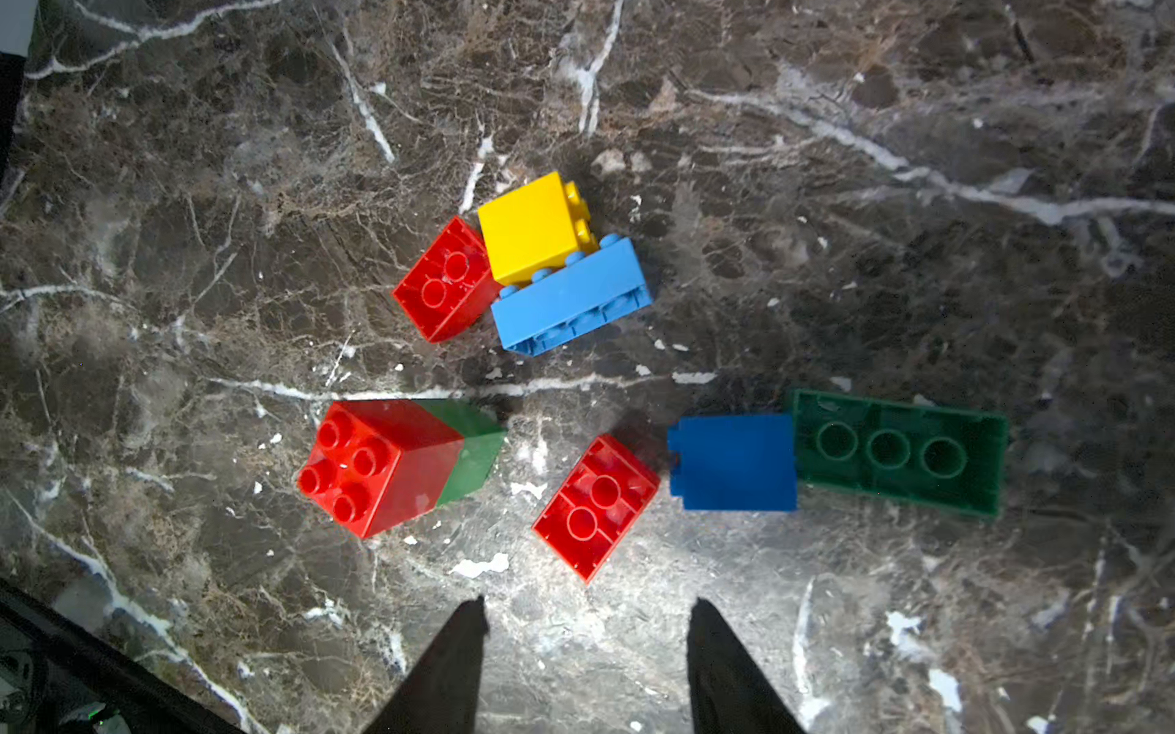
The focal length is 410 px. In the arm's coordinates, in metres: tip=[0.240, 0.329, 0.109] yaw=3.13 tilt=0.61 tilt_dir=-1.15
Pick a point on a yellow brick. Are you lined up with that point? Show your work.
Yellow brick: at (536, 220)
Where the gripper would land if lowered vertically: (635, 527)
Gap right in the image ≈ -0.038 m
Gap up in the image ≈ 0.117 m
Image right, in the arm's axes = (cos(yaw), sin(yaw)) = (cos(3.13), sin(3.13)) = (-1.000, 0.012)
Image up, in the arm's axes = (-sin(yaw), cos(yaw)) = (-0.012, -1.000)
Move = gap right * image right + gap up * image up = -0.038 * (-1.000, 0.012) + 0.117 * (-0.012, -1.000) = (0.037, -0.117) m
Goal = tip + move = (0.240, 0.329) + (0.037, -0.117) = (0.277, 0.212) m
Distance to move = sqrt(0.037^2 + (-0.117)^2) = 0.123 m
Lined up (within 0.02 m)? 0.123 >= 0.02, so no
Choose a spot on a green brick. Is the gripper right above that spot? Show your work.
Green brick: at (920, 454)
Where the gripper would land if lowered vertically: (635, 527)
Gap right in the image ≈ 0.099 m
Gap up in the image ≈ 0.030 m
Image right, in the arm's axes = (cos(yaw), sin(yaw)) = (cos(3.13), sin(3.13)) = (-1.000, 0.012)
Image up, in the arm's axes = (-sin(yaw), cos(yaw)) = (-0.012, -1.000)
Move = gap right * image right + gap up * image up = 0.099 * (-1.000, 0.012) + 0.030 * (-0.012, -1.000) = (-0.099, -0.029) m
Goal = tip + move = (0.240, 0.329) + (-0.099, -0.029) = (0.141, 0.300) m
Distance to move = sqrt((-0.099)^2 + (-0.029)^2) = 0.103 m
Lined up (within 0.02 m)? 0.103 >= 0.02, so no
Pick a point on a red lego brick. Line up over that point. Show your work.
Red lego brick: at (609, 487)
Where the gripper would land if lowered vertically: (635, 527)
Gap right in the image ≈ -0.011 m
Gap up in the image ≈ 0.014 m
Image right, in the arm's axes = (cos(yaw), sin(yaw)) = (cos(3.13), sin(3.13)) = (-1.000, 0.012)
Image up, in the arm's axes = (-sin(yaw), cos(yaw)) = (-0.012, -1.000)
Move = gap right * image right + gap up * image up = -0.011 * (-1.000, 0.012) + 0.014 * (-0.012, -1.000) = (0.011, -0.014) m
Goal = tip + move = (0.240, 0.329) + (0.011, -0.014) = (0.251, 0.315) m
Distance to move = sqrt(0.011^2 + (-0.014)^2) = 0.018 m
Lined up before moving (within 0.02 m)? 0.018 < 0.02, so yes
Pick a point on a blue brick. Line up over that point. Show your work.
Blue brick: at (581, 296)
Where the gripper would land if lowered vertically: (635, 527)
Gap right in the image ≈ -0.019 m
Gap up in the image ≈ 0.086 m
Image right, in the arm's axes = (cos(yaw), sin(yaw)) = (cos(3.13), sin(3.13)) = (-1.000, 0.012)
Image up, in the arm's axes = (-sin(yaw), cos(yaw)) = (-0.012, -1.000)
Move = gap right * image right + gap up * image up = -0.019 * (-1.000, 0.012) + 0.086 * (-0.012, -1.000) = (0.018, -0.086) m
Goal = tip + move = (0.240, 0.329) + (0.018, -0.086) = (0.258, 0.243) m
Distance to move = sqrt(0.018^2 + (-0.086)^2) = 0.088 m
Lined up before moving (within 0.02 m)? 0.088 >= 0.02, so no
